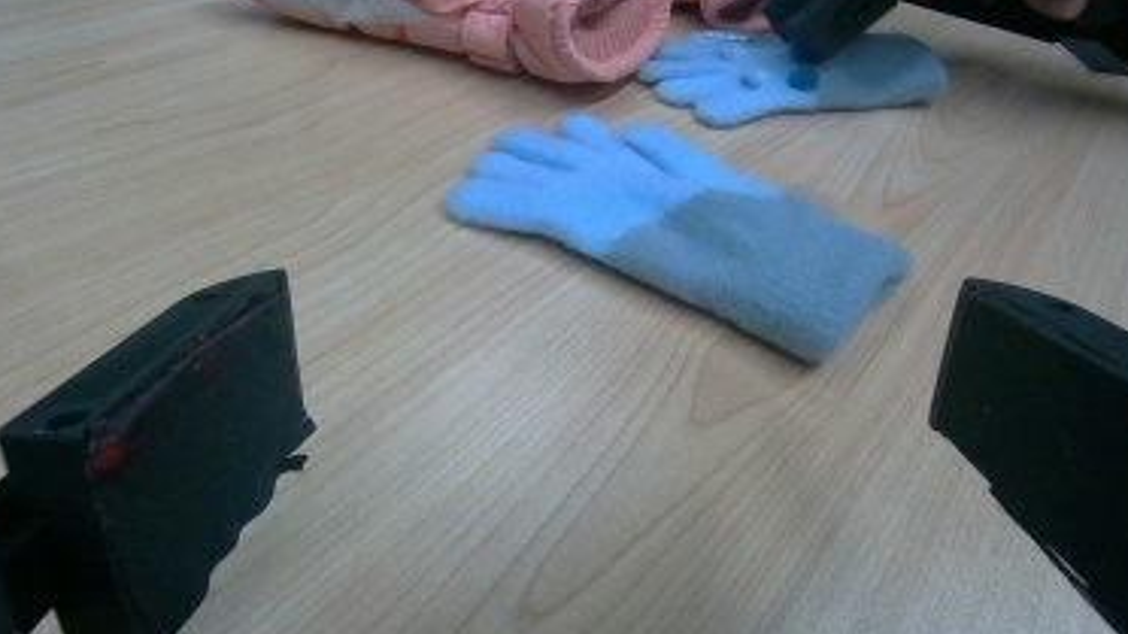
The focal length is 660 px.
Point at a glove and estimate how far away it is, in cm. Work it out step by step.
Pixel: (632, 198)
Opposite edges: (496, 148), (879, 302)
Span in pixels = sqrt((879 - 496)^2 + (302 - 148)^2) = 413 px
Actual span ≈ 13.0 cm
Distance from the camera = focal length * actual span / span in pixels = 660 * 13.0 / 413 = 20.8 cm
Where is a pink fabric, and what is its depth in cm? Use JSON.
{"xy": [553, 13], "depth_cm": 24.2}
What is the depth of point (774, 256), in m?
0.18
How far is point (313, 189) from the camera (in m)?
0.21
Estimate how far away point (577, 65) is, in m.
0.25
